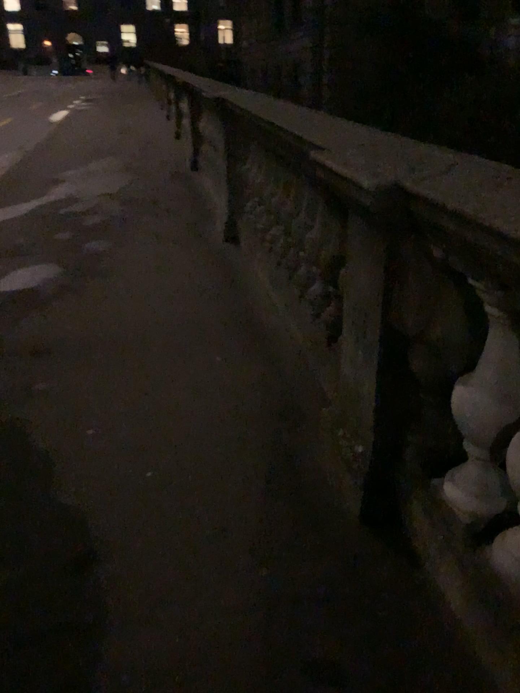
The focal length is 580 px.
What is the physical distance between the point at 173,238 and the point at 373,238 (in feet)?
11.6

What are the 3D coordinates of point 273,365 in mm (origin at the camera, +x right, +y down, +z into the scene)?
(72, 130, 2816)

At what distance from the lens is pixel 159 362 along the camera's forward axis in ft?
9.48

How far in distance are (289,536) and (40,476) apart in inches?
37.7

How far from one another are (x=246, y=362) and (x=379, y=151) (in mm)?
1303

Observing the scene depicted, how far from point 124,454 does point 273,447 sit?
57 centimetres

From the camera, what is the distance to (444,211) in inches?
48.0

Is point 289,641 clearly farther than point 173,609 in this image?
No

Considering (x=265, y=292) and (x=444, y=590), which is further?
(x=265, y=292)

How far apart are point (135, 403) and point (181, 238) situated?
103 inches

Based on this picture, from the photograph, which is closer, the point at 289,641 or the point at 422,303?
the point at 289,641

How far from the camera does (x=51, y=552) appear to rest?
1.79m

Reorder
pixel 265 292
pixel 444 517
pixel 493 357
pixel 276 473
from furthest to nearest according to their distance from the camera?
pixel 265 292, pixel 276 473, pixel 444 517, pixel 493 357

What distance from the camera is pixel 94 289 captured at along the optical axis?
388cm

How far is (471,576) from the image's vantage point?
1.40m

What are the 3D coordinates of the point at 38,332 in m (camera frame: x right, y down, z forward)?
(-1.27, -0.03, 3.31)

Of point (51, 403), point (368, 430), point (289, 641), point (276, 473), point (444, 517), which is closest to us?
point (289, 641)

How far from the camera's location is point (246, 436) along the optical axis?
2301 mm

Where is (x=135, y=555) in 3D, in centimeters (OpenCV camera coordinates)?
(-38, 66, 176)

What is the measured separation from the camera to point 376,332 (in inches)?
66.6

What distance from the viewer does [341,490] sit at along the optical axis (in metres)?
1.96

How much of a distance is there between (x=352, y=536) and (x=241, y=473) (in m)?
0.48

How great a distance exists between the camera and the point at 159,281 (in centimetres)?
394
